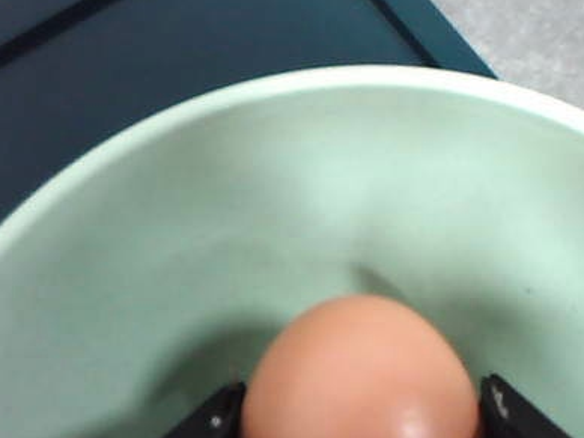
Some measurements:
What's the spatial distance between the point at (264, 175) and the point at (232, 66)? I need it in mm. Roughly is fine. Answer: 63
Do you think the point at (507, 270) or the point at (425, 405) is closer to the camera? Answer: point at (425, 405)
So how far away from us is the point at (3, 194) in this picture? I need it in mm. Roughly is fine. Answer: 165
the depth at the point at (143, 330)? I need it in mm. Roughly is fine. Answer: 127
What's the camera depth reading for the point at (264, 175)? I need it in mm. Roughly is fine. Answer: 119
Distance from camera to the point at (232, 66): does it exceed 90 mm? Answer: Yes.
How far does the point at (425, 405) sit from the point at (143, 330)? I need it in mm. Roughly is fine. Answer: 55
